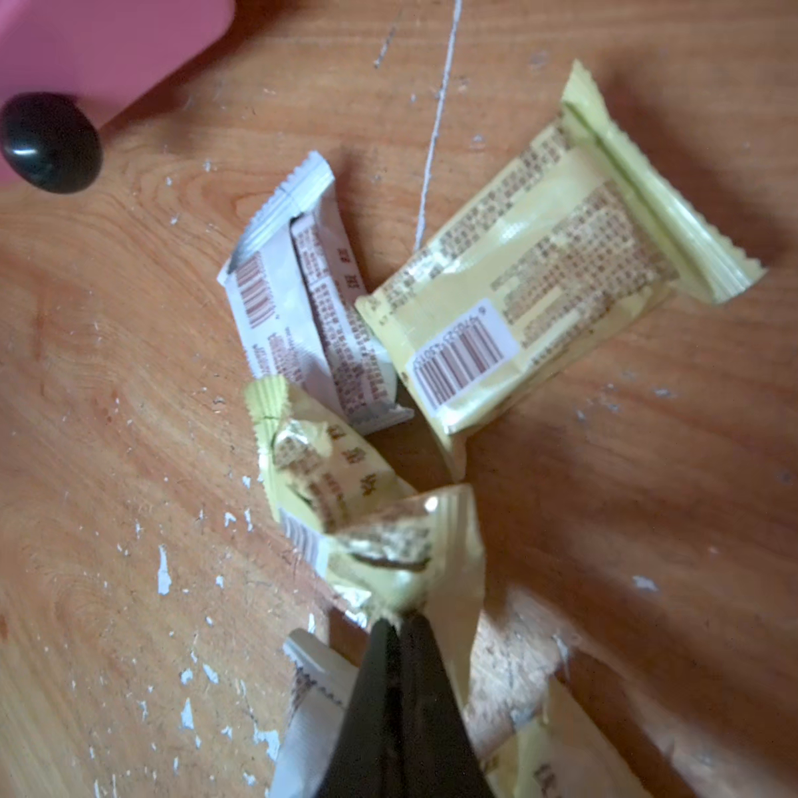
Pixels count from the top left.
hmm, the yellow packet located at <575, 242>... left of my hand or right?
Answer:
right
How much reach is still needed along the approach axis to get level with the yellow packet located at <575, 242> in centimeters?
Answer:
about 3.8 cm
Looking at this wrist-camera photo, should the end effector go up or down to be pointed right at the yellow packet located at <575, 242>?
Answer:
up
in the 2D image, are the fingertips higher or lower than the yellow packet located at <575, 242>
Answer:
lower
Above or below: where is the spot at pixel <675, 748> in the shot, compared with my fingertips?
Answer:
below
